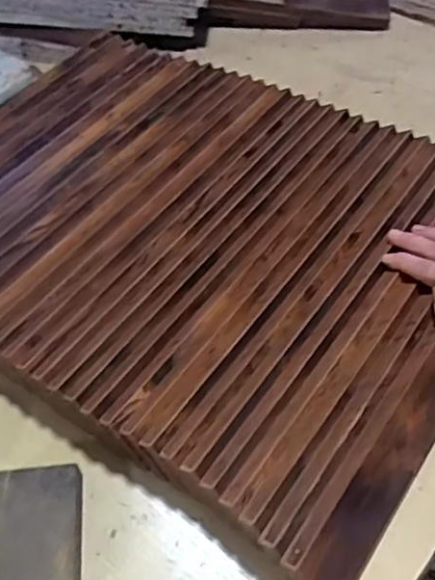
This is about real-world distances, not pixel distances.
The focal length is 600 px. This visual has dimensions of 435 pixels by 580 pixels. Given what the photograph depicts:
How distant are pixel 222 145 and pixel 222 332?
259 mm

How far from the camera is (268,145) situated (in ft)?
2.273

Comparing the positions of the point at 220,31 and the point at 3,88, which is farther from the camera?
the point at 220,31

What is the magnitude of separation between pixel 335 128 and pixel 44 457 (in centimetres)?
48.0

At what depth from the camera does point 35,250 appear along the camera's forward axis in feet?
1.930

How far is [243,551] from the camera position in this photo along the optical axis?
450 millimetres

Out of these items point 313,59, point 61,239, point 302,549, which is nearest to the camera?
point 302,549

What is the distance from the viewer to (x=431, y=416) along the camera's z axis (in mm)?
511

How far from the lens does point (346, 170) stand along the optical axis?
66.4cm

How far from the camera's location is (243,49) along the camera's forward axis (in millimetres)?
928

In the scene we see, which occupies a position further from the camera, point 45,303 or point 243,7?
point 243,7

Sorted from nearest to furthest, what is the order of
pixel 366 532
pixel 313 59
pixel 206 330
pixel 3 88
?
pixel 366 532
pixel 206 330
pixel 3 88
pixel 313 59

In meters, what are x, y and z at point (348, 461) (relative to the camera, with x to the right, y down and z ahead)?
(0.098, 0.129, 0.444)

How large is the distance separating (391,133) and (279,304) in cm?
28.7

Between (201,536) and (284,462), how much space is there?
88 millimetres

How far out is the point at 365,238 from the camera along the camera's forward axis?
0.597m

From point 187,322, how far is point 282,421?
12.5 centimetres

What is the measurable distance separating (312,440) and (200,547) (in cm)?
12.0

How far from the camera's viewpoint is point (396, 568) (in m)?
0.451

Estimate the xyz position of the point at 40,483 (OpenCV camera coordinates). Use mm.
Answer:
(-141, 155, 461)

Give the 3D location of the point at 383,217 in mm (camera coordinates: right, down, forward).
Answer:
(165, -70, 614)

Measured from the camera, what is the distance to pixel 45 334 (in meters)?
0.520

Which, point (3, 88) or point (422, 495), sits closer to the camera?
point (422, 495)
